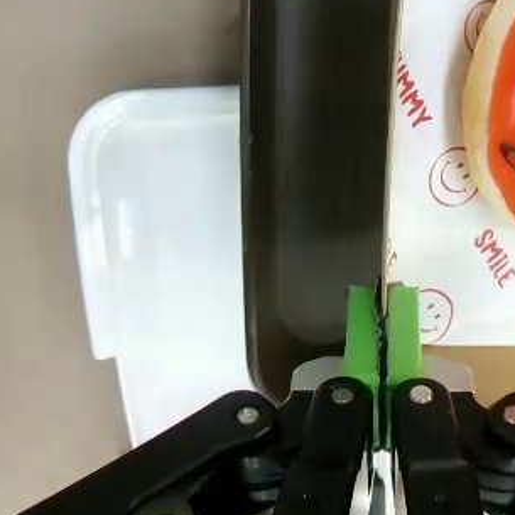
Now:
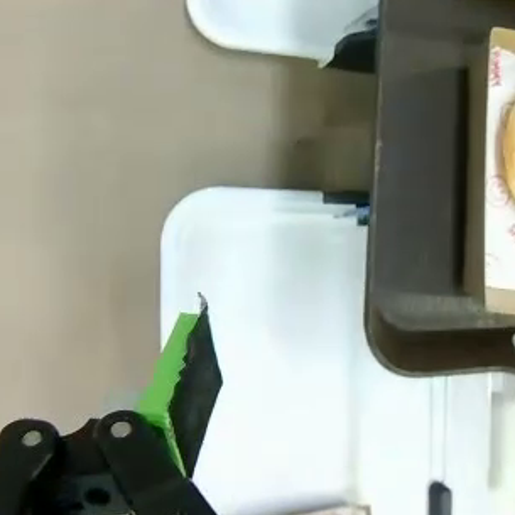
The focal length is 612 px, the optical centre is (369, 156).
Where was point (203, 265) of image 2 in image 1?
[126, 178]
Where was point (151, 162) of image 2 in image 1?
[60, 64]
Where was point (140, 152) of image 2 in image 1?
[47, 53]
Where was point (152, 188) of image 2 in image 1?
[64, 93]
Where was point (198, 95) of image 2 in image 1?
out of view
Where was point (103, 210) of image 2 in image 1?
[13, 124]
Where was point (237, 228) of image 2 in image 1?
[161, 133]
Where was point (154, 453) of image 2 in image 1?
on the gripper
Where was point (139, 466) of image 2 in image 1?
on the gripper
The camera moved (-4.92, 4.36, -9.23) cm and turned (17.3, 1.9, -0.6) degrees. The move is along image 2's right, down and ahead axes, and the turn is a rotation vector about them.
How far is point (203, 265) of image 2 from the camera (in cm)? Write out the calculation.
In image 1: (126, 178)
Lens distortion: too large to triangulate
Depth: about 45.6 cm
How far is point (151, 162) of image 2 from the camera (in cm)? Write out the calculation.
In image 1: (60, 64)
Lens distortion: too large to triangulate
Depth: about 46.3 cm
